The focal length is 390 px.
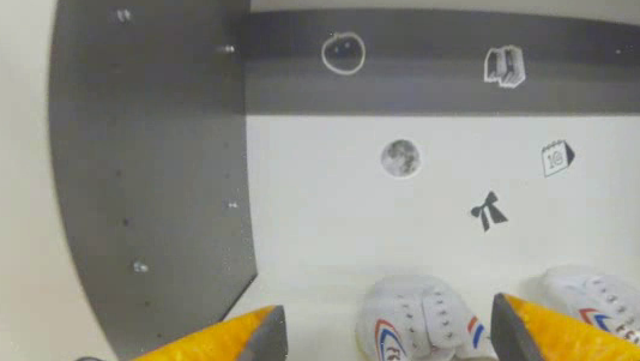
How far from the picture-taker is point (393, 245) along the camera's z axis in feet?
1.415

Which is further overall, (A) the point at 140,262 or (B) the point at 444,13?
(B) the point at 444,13

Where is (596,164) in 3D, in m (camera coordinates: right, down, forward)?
(0.325, -0.007, 0.372)

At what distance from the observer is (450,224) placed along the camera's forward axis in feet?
1.368

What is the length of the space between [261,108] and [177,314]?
24.6cm

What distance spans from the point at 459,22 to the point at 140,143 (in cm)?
32.7

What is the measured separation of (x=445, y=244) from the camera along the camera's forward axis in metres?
0.425

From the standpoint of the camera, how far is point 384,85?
1.235 ft

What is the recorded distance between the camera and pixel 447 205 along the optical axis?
1.347ft

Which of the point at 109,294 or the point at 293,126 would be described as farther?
the point at 293,126

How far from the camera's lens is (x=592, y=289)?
30.0 centimetres

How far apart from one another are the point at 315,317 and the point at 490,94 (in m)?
0.330

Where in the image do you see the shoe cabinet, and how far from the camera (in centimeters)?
(148, 136), 23.9 centimeters

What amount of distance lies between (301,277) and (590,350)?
38.6 centimetres

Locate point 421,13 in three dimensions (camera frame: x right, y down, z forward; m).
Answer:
(0.101, -0.192, 0.348)

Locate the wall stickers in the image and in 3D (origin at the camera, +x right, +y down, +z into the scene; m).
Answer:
(489, 210), at (0.190, 0.044, 0.407)

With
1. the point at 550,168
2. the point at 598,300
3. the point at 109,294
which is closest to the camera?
the point at 109,294

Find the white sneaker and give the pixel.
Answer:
(627, 306)

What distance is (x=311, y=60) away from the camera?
37.6 centimetres

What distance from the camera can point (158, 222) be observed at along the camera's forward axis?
0.260m
